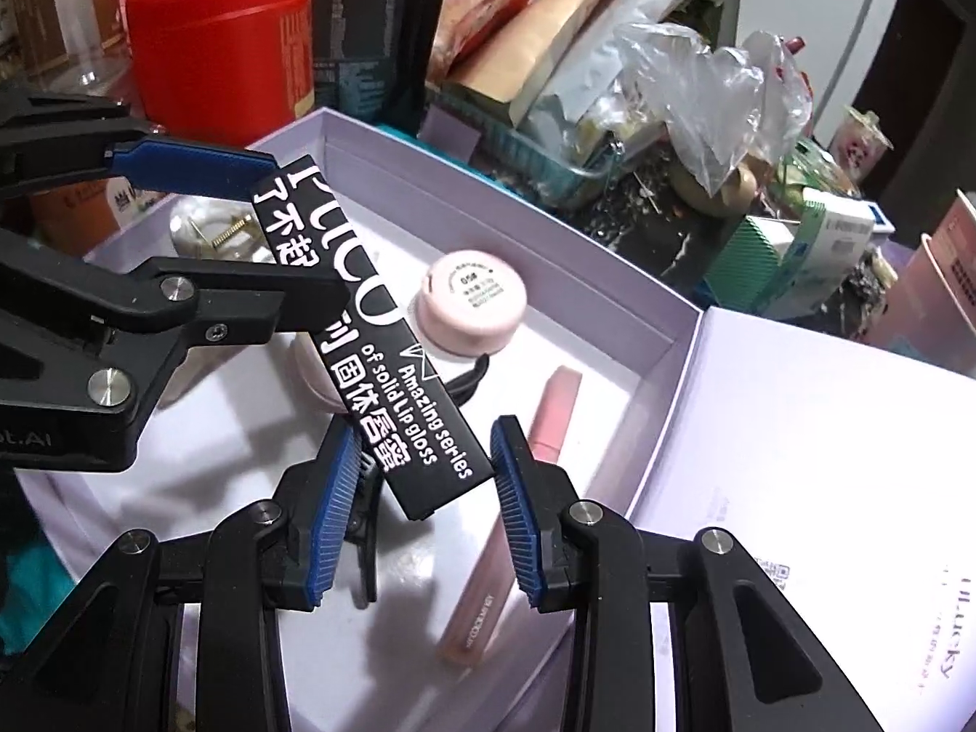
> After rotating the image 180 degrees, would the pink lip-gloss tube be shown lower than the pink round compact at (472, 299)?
no
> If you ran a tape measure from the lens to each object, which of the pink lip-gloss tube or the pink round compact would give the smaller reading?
the pink lip-gloss tube
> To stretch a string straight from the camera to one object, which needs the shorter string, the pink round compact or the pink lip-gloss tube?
the pink lip-gloss tube
